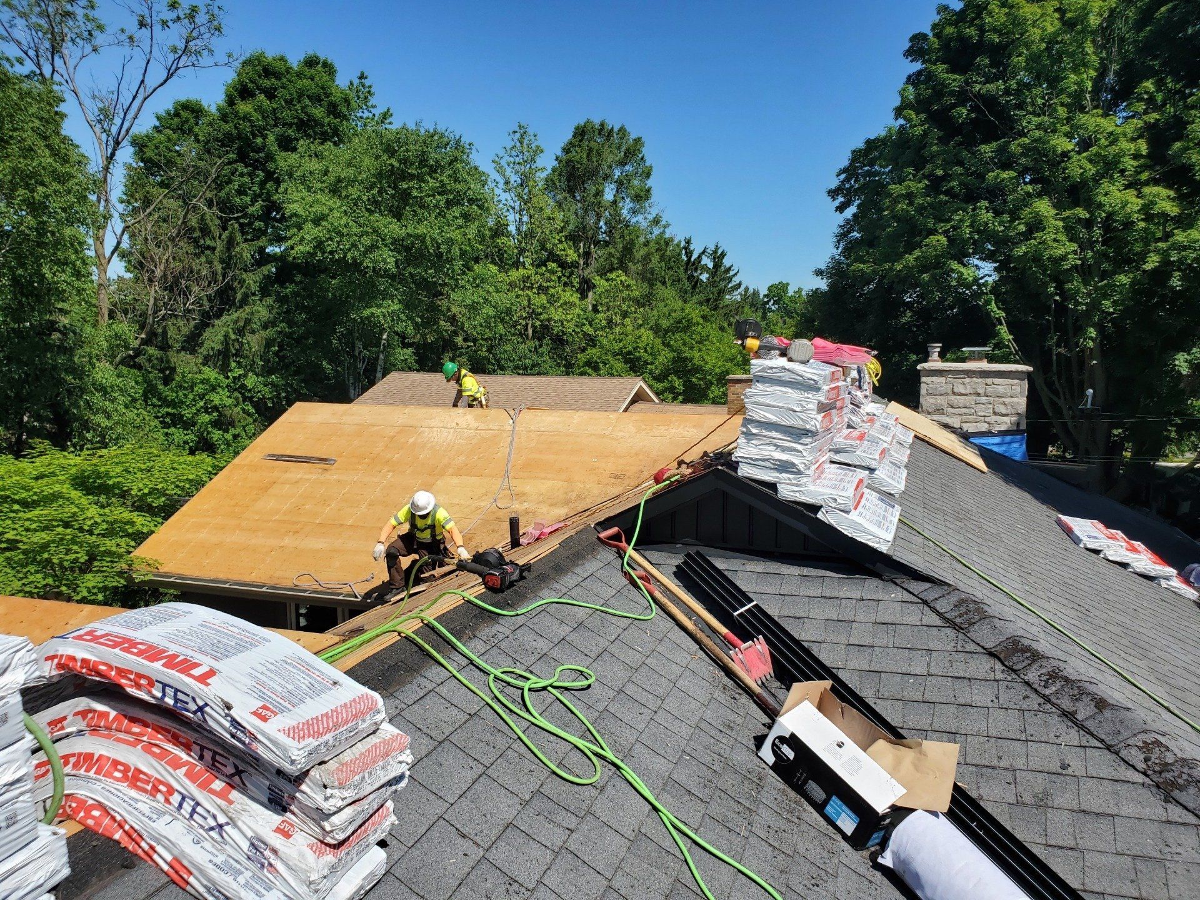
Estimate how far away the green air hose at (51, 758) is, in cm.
212.3
